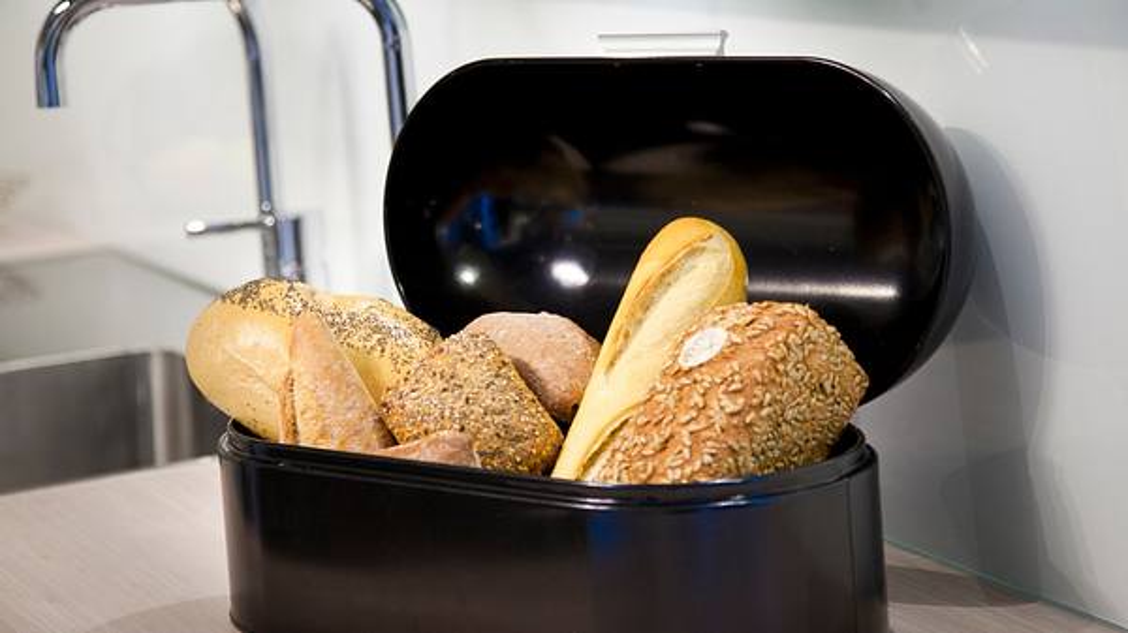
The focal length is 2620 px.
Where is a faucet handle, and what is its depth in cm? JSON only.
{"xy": [271, 235], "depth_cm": 242.8}
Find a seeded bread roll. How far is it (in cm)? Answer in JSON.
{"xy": [737, 401], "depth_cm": 147.9}
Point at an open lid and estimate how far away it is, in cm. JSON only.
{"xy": [677, 154], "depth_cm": 177.9}
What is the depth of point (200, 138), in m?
2.749
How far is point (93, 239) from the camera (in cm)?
293.0
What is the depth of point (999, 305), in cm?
163.9
